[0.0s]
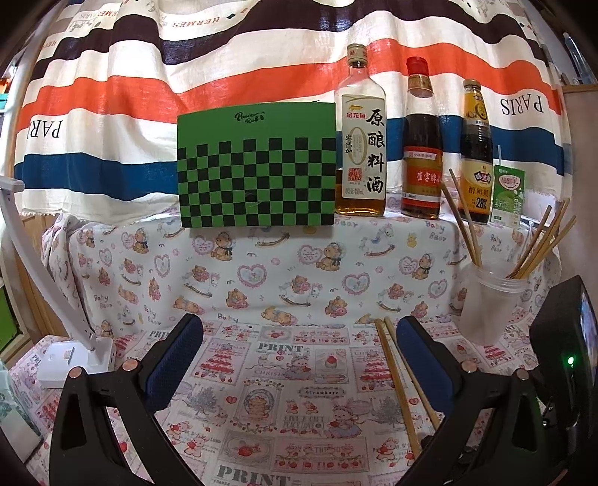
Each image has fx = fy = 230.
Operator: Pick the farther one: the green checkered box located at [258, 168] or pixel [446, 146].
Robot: pixel [446, 146]
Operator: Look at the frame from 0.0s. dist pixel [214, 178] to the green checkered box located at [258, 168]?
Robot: 1.9 inches
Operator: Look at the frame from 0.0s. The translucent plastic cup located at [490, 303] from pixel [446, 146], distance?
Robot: 9.6 inches
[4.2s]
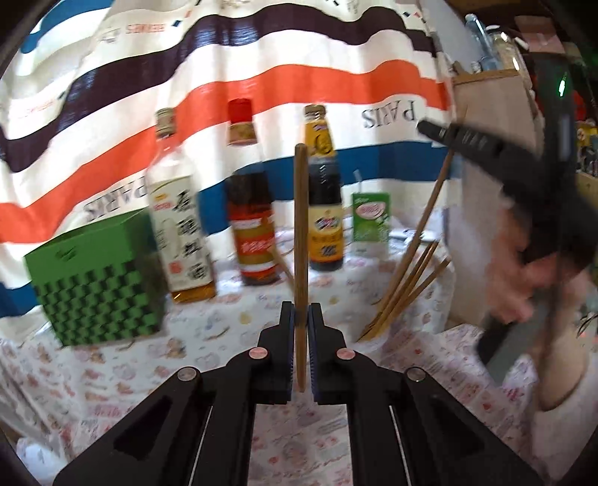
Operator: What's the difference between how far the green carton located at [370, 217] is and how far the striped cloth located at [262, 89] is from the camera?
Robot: 3.3 inches
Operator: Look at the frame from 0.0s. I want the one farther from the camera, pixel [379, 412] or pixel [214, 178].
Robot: pixel [214, 178]
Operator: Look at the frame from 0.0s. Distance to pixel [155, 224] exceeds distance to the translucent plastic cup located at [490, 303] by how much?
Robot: 2.5 inches
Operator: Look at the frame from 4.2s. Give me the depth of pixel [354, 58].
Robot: 11.6 inches
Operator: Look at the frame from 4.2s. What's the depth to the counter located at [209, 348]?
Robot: 10.8 inches
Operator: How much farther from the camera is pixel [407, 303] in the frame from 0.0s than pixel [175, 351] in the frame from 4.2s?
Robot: 1.7 inches
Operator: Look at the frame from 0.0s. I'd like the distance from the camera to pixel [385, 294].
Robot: 11.5 inches
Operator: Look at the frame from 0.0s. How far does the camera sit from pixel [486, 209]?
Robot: 10.4 inches
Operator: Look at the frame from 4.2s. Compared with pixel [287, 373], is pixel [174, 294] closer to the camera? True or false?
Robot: false
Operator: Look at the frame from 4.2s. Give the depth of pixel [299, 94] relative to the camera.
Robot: 10.8 inches
